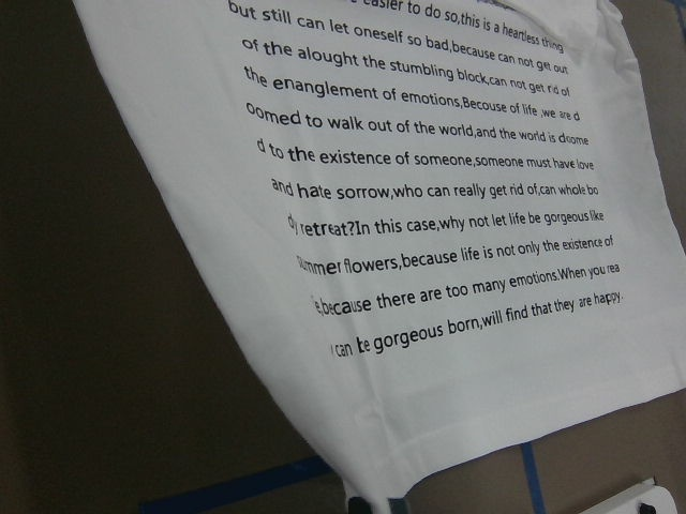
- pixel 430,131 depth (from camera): 34 cm
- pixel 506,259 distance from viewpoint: 35 cm
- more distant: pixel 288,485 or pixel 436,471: pixel 436,471
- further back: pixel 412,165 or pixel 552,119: pixel 552,119
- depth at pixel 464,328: 32 cm
